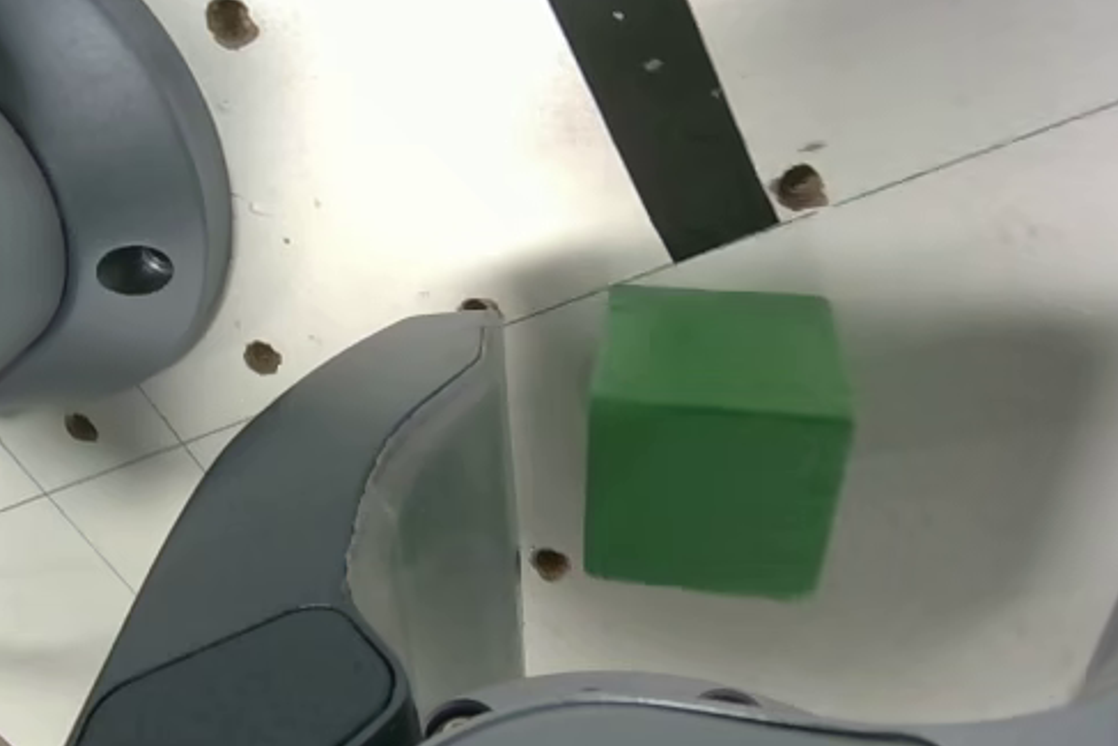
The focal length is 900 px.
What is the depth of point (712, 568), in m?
0.151
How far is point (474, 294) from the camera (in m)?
0.178
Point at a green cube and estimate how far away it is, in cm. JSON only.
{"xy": [717, 441], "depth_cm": 13.8}
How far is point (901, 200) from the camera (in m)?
0.152
